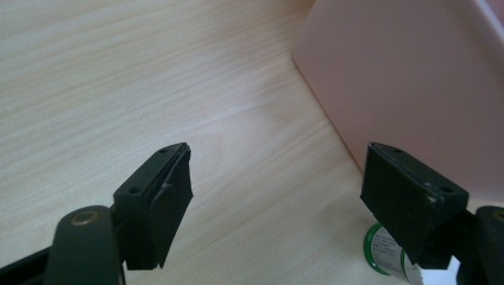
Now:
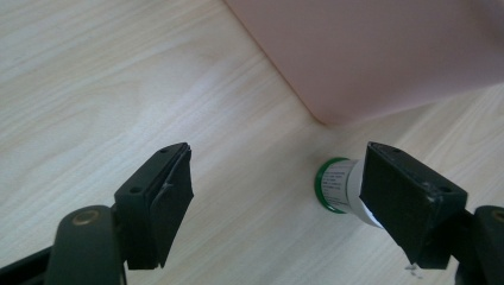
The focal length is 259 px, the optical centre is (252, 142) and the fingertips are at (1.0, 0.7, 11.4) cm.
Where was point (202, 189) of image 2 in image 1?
[266, 237]
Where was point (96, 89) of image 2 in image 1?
[186, 139]
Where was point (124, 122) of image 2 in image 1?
[206, 170]
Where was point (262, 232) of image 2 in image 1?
[314, 282]
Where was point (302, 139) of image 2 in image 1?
[355, 201]
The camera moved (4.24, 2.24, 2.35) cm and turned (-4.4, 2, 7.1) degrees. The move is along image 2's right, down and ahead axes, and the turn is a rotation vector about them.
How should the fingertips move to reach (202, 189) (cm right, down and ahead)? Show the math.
In image 1: (266, 237)
Lens distortion: small
With the camera's turn undone = (266, 237) rotated by (4.4, -2, -7.1) degrees = (267, 213)
Disparity in x = 267 - 202 = 65 px
Pixels from centre = 267 - 252 = 15 px
Depth = (focal length * move right - pixels from centre * move ahead) / disparity = (259 * 4.24 - 15 * 2.35) / 65 = (1098.16 - 35.25) / 65 = 1062.91 / 65 = 16.4 cm
Right of the camera = (x - centre x) * depth / focal length = (202 - 252) * 16.4 / 259 = -3.2 cm
Down from the camera = (y - centre y) * depth / focal length = (189 - 142) * 16.4 / 259 = 3.0 cm
Offset = (right, down, depth) - fingertips = (-3.2, 3.0, 16.4) - (1.0, 0.7, 11.4) = (-4.2, 2.3, 5.0) cm
Between the fingers? no
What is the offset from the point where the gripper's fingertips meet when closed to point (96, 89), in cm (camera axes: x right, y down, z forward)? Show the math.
In image 1: (186, 139)
Lens distortion: small
With the camera's turn undone = (186, 139) rotated by (4.4, -2, -7.1) degrees = (175, 128)
Disparity in x = 175 - 96 = 79 px
Pixels from centre = 175 - 252 = -77 px
Depth = (focal length * move right - pixels from centre * move ahead) / disparity = (259 * 4.24 - (-77) * 2.35) / 79 = (1098.16 - (-180.95)) / 79 = 1279.11 / 79 = 16.2 cm
Right of the camera = (x - centre x) * depth / focal length = (96 - 252) * 16.2 / 259 = -9.8 cm
Down from the camera = (y - centre y) * depth / focal length = (89 - 142) * 16.2 / 259 = -3.3 cm
Offset = (right, down, depth) - fingertips = (-9.8, -3.3, 16.2) - (1.0, 0.7, 11.4) = (-10.8, -4.0, 4.8) cm
Between the fingers? no
